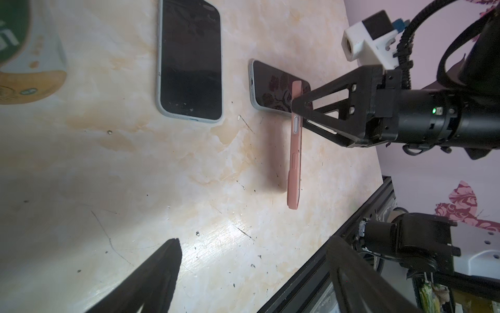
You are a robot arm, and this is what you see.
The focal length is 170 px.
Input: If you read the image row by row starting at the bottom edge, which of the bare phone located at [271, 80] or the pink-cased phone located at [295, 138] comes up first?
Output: the pink-cased phone
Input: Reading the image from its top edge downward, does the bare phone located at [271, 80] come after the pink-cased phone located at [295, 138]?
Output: no
